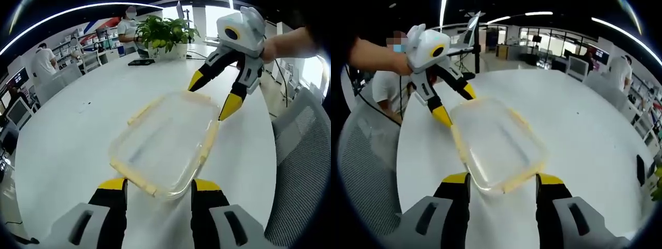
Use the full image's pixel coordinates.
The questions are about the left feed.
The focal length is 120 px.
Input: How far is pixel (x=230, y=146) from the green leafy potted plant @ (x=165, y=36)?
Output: 660 millimetres
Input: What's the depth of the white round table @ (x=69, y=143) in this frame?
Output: 227 millimetres
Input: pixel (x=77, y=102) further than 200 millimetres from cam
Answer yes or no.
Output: Yes
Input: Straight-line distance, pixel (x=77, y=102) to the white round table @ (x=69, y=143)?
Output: 245 millimetres
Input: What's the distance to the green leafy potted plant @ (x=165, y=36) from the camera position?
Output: 538 millimetres
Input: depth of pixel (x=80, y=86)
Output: 526 millimetres
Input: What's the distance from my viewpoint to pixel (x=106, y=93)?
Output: 396 millimetres
